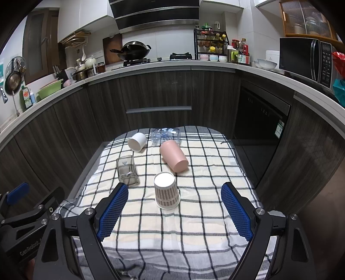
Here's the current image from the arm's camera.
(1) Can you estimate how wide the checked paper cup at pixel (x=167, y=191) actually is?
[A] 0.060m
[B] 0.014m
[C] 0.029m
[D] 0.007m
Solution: [A]
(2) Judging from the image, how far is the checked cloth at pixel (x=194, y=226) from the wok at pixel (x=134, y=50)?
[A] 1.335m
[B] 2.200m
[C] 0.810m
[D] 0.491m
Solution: [A]
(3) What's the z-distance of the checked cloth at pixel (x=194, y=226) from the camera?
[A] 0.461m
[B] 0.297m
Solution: [B]
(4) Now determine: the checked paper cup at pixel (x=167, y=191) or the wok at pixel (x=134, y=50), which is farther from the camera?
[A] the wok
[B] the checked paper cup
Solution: [A]
